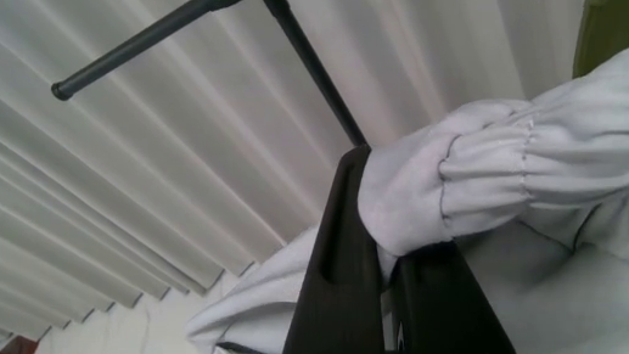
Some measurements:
pixel (117, 265) or pixel (203, 94) nearer camera	pixel (203, 94)
pixel (535, 21) or pixel (59, 318) nearer camera	pixel (535, 21)
pixel (77, 129) or pixel (50, 10) nearer camera	pixel (50, 10)
camera range to pixel (31, 39)	3.7 feet
range pixel (31, 39) to pixel (77, 129)	1.0 feet
Euclidean pixel (50, 10)–pixel (117, 265)	3.7 feet
true distance pixel (59, 318) to pixel (535, 21)	8.1 feet
